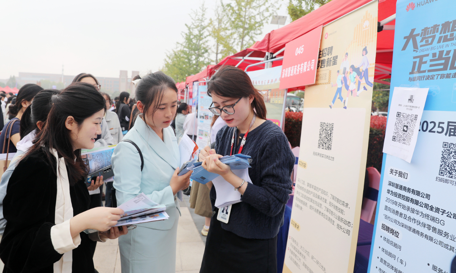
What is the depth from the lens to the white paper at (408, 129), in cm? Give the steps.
Opposite edges: (412, 87), (395, 156)
Physical size across the view ≈ 31.2 cm
Size in the image = √((412 - 395)² + (156 - 87)²) = 71 px
Focal length ≈ 270 px
Depth = focal length × physical size / size in the image = 270 × 31.2 / 71 = 118.6 cm
